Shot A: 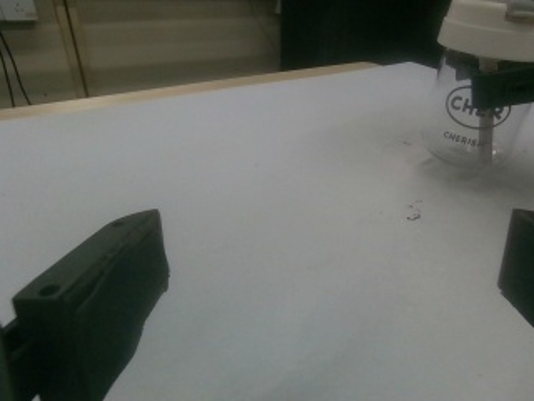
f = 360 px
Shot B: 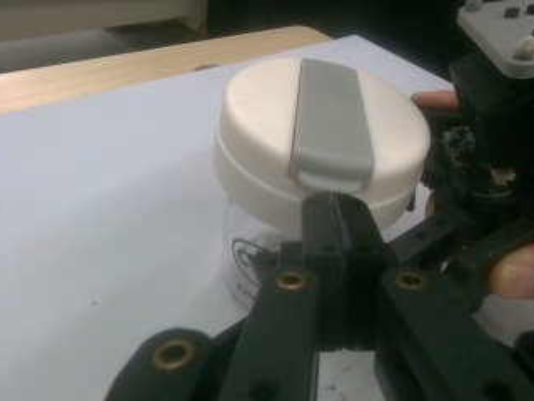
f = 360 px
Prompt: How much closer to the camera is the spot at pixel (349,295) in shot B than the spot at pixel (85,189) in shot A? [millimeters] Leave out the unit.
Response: 189

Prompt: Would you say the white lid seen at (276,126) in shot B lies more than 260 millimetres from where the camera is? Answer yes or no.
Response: No.

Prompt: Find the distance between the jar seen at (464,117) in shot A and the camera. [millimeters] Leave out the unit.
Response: 270

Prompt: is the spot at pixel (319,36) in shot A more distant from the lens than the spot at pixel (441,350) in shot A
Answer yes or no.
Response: Yes.

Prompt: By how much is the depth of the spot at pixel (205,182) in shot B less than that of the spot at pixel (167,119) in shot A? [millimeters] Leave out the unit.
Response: 105

